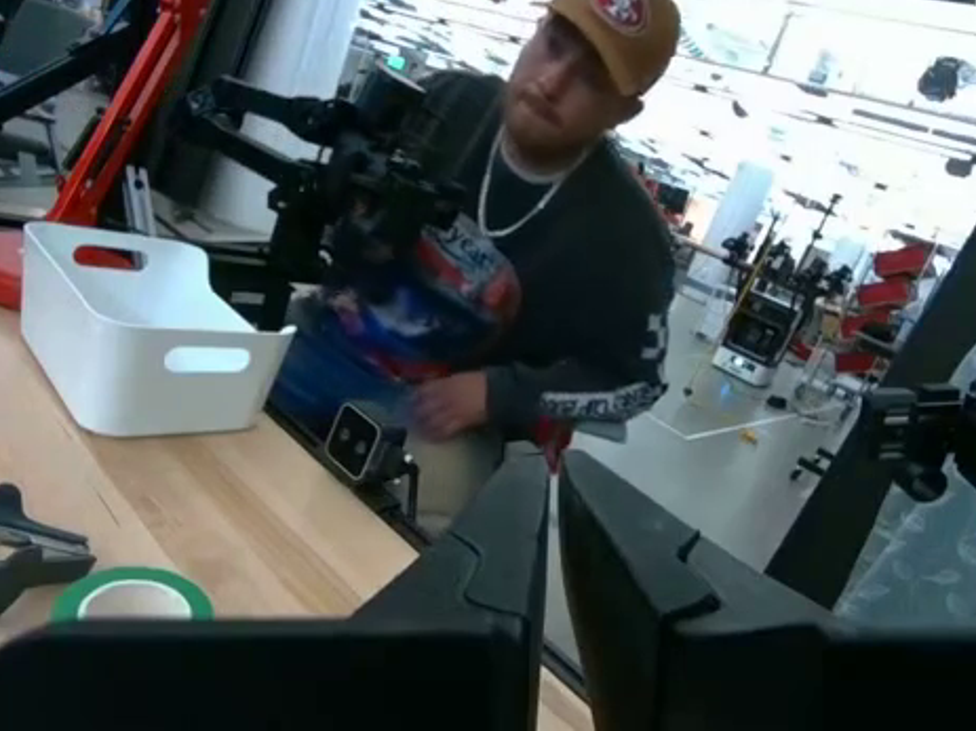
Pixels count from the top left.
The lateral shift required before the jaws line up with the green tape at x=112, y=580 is 6.9 inches left.
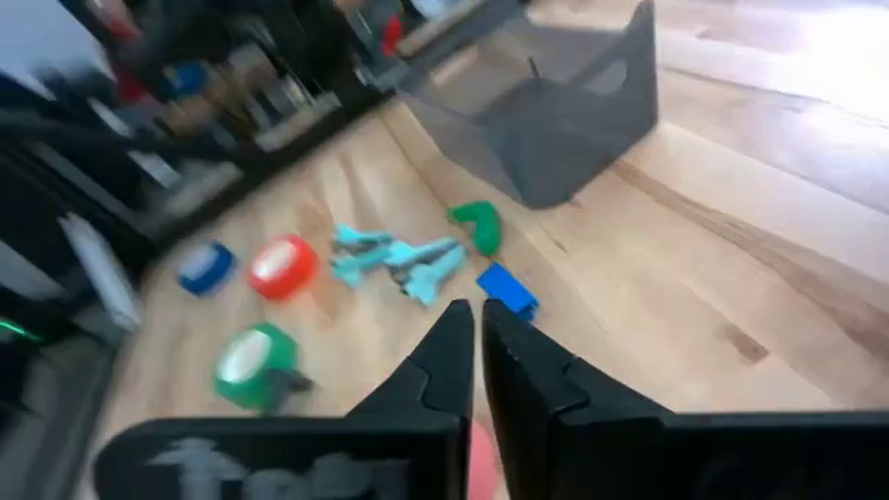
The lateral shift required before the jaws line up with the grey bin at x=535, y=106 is 1.8 inches right.
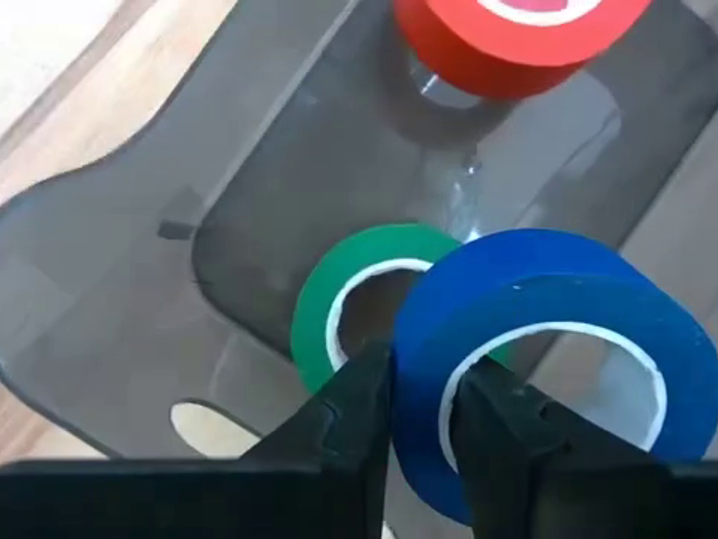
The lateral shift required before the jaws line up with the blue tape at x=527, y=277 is 0.7 inches right.
